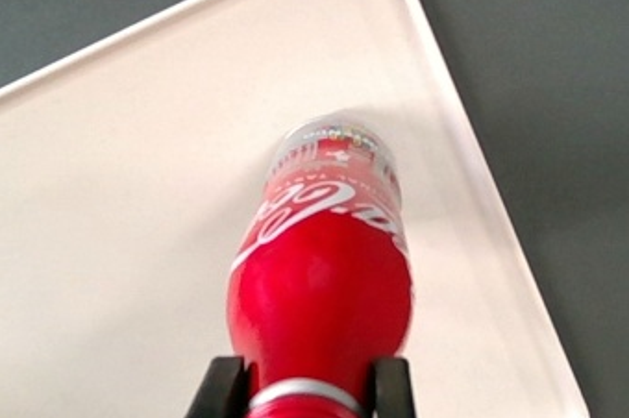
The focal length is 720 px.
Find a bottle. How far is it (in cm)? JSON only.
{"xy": [319, 307], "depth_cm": 15.5}
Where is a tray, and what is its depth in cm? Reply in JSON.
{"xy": [13, 267], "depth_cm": 31.4}
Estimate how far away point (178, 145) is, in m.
0.301
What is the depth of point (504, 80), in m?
0.294
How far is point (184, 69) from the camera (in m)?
0.295
